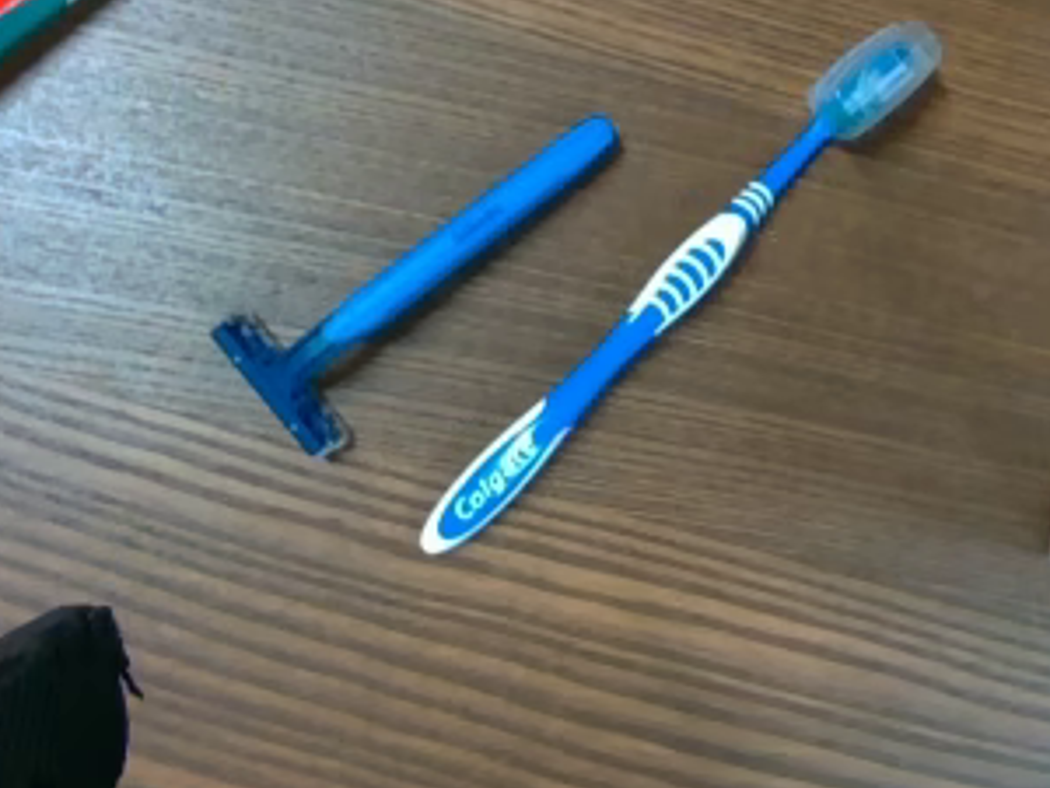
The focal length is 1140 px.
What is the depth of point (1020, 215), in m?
0.326
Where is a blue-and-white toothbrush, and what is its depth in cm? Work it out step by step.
Position in the image: (890, 64)
Endpoints: (420, 538), (925, 28)
Apparent size = √((925 - 420)² + (538 - 28)²) = 718 px
Actual size ≈ 18.7 cm
Depth = focal length × actual size / apparent size = 1140 × 18.7 / 718 = 29.7 cm
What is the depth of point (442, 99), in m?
0.303
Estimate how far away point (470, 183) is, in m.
0.302
